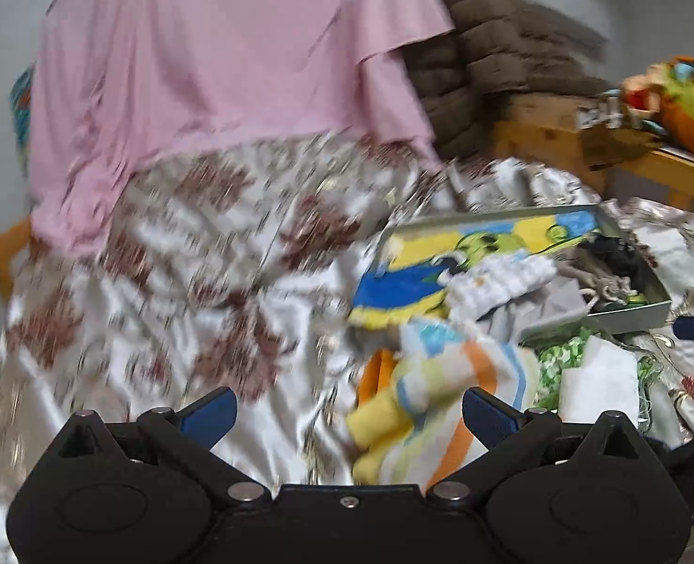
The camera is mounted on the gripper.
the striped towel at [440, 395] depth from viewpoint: 18 centimetres.
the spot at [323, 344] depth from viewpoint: 39 centimetres.
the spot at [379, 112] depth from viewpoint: 78 centimetres.
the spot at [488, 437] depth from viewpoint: 11 centimetres.
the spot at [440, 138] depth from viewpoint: 80 centimetres.
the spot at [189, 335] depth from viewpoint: 42 centimetres.
